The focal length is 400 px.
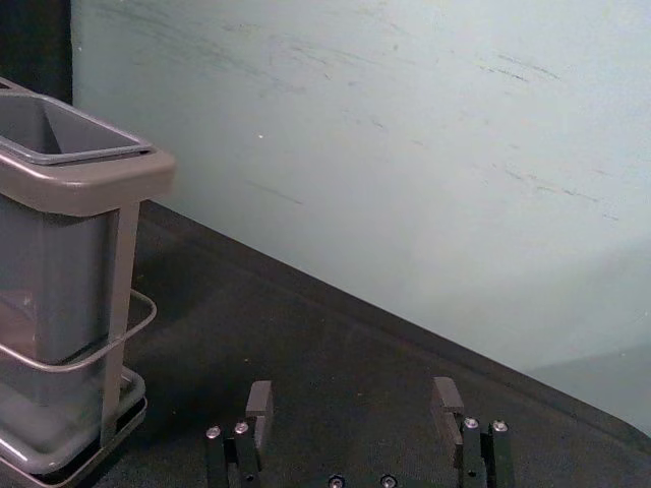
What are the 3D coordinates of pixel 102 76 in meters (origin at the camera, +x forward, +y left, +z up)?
(0.778, 0.437, 0.330)

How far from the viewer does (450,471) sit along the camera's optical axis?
276 millimetres

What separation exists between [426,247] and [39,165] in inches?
25.12

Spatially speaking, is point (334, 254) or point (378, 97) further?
point (334, 254)

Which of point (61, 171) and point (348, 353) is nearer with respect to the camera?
point (61, 171)

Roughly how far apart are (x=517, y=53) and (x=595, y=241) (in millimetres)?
308

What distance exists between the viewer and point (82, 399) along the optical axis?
19.0 centimetres

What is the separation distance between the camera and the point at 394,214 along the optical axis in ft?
2.288

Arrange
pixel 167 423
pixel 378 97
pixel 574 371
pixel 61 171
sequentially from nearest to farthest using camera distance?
pixel 61 171, pixel 167 423, pixel 378 97, pixel 574 371

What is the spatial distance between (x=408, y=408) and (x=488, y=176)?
43.9 cm

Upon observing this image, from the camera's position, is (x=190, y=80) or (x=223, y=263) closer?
(x=223, y=263)

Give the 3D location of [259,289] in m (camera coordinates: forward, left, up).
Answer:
(0.388, 0.063, -0.043)

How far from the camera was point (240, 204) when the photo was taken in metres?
0.785

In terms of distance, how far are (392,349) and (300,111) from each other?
1.519 ft

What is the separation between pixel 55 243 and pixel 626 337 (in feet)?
2.601

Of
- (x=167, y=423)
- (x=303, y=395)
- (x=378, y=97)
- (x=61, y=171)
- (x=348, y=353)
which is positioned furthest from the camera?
(x=378, y=97)

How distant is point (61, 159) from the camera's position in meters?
0.126

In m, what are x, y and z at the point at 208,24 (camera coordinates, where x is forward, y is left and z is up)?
(0.679, 0.200, 0.377)

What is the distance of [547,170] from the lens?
0.600 meters

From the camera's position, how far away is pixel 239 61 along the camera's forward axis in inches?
26.98

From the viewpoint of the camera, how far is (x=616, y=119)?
1.810 feet

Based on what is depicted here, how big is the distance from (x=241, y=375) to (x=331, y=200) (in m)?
0.474

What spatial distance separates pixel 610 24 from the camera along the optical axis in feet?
1.702
